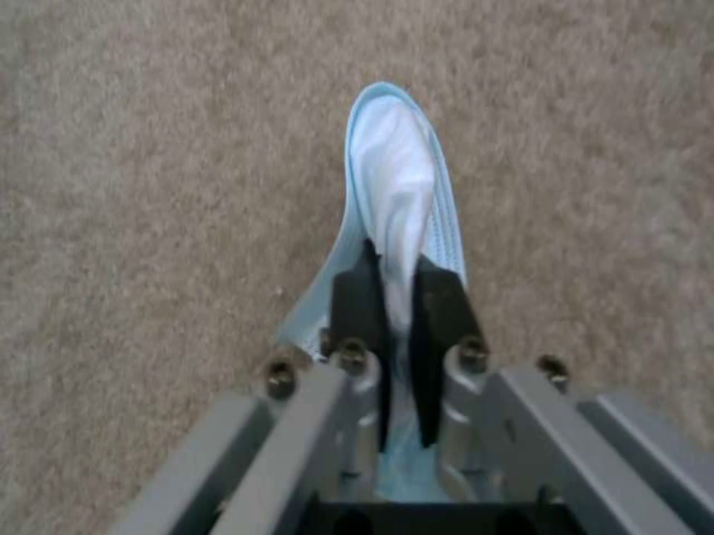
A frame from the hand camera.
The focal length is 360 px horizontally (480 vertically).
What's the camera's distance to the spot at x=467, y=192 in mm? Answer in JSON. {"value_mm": 149}
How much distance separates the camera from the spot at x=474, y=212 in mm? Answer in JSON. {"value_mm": 146}
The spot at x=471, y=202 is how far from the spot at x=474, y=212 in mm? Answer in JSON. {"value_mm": 4}
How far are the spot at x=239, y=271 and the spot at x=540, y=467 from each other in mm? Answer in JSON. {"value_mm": 110}
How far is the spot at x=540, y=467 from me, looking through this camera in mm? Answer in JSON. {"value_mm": 66}
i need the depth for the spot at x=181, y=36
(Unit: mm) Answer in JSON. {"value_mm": 175}
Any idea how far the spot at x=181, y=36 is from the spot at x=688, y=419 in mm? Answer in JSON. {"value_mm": 239}
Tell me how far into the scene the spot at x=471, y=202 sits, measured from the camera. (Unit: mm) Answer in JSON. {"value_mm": 148}
